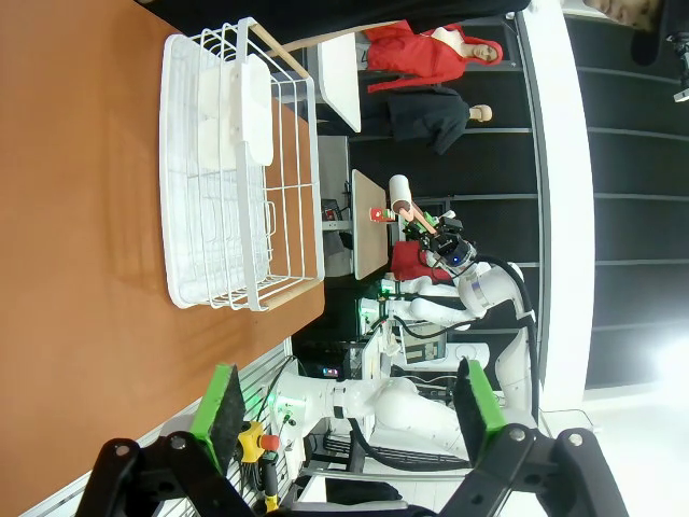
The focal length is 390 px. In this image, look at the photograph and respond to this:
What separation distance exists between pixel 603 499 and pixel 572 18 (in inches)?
159.00

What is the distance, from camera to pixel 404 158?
320.1 centimetres

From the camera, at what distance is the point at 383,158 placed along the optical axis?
3233 millimetres

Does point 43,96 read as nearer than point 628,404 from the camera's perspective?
Yes

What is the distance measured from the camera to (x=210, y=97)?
0.56 m

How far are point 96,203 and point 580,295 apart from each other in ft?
11.24

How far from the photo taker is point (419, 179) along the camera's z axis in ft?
10.51

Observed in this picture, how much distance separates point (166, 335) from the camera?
491 mm

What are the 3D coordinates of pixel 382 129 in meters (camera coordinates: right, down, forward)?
(0.270, -0.942, 2.620)

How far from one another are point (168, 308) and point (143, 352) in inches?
3.14

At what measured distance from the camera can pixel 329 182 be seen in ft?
7.99

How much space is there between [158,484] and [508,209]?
11.107ft

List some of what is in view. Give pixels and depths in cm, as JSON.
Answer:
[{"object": "table", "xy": [87, 269], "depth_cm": 36.0}]

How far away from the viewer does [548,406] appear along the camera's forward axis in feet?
9.99

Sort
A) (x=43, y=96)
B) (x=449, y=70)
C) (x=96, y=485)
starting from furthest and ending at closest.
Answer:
1. (x=449, y=70)
2. (x=43, y=96)
3. (x=96, y=485)

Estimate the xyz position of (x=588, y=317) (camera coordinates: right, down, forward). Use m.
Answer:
(2.112, 0.458, 2.904)

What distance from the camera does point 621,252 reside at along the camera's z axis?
284.6 centimetres

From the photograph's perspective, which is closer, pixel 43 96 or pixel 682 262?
pixel 43 96
